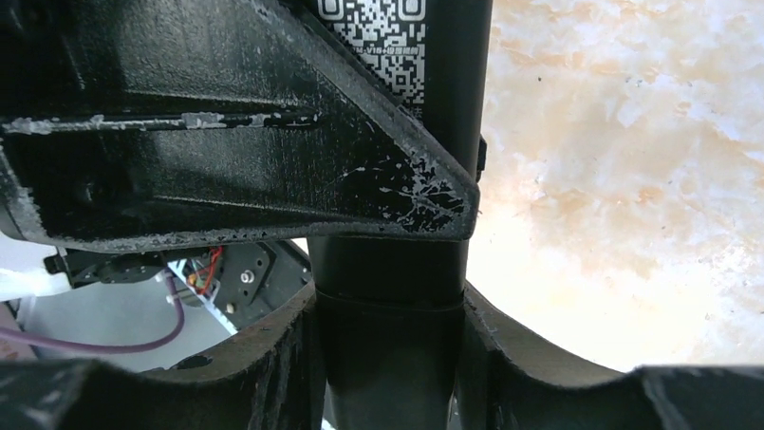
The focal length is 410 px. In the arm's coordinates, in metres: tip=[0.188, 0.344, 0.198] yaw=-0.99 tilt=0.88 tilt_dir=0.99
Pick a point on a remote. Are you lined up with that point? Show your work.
Remote: pixel (389, 359)
Going straight down, the gripper lands at: (500, 232)
Offset right in the image ~ 0.018 m (as if seen from straight overhead; perspective puts the point's pixel left of the landing spot)
Offset up in the image ~ -0.012 m
Image right, in the arm's axes = (cos(yaw), sin(yaw)) = (cos(-0.99), sin(-0.99)) = (0.549, -0.836)
Image up, in the arm's axes = (-sin(yaw), cos(yaw)) = (0.836, 0.549)
Move = offset right * image right + offset up * image up = 0.018 * (0.549, -0.836) + (-0.012) * (0.836, 0.549) = (0.000, -0.022) m
Target = tip + move = (0.188, 0.344) + (0.000, -0.022) = (0.188, 0.322) m
Length of the move = sqrt(0.000**2 + (-0.022)**2) = 0.022 m
Lined up (within 0.02 m)? 0.022 >= 0.02, so no
